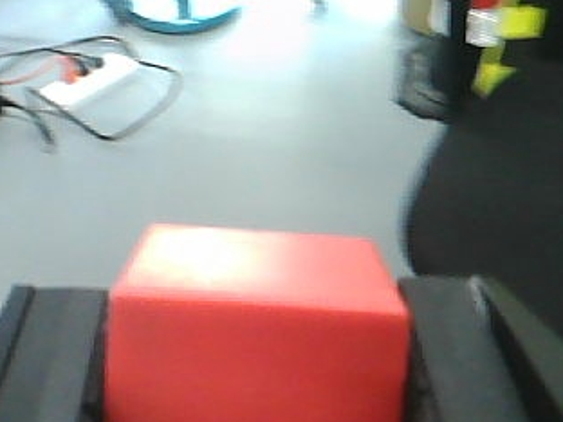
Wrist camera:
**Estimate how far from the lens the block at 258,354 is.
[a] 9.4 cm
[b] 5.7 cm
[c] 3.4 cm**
[a]

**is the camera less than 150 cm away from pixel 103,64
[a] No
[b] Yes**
[a]

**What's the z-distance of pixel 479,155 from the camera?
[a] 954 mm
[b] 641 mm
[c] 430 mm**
[a]

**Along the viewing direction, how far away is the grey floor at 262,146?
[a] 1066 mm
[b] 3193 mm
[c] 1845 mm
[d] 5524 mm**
[c]

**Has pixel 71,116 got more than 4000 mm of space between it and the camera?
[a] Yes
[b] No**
[b]

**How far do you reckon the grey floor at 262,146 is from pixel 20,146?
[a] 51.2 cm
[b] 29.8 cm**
[a]

